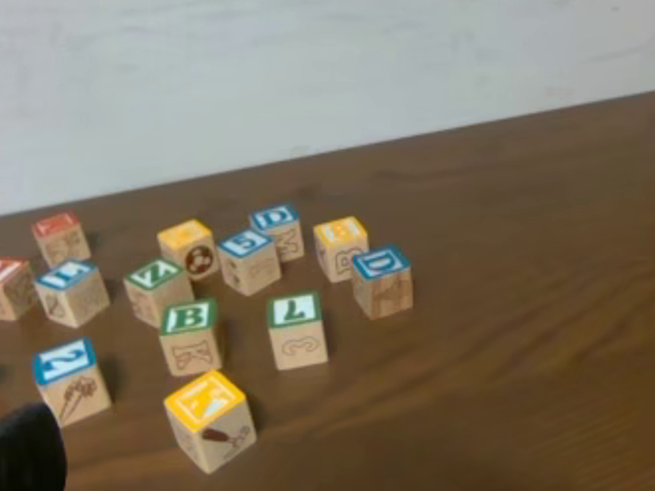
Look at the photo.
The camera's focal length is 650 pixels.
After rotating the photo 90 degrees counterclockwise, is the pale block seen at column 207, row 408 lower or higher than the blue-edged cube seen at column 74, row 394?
higher
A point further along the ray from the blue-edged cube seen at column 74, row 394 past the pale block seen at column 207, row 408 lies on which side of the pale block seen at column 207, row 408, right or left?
right
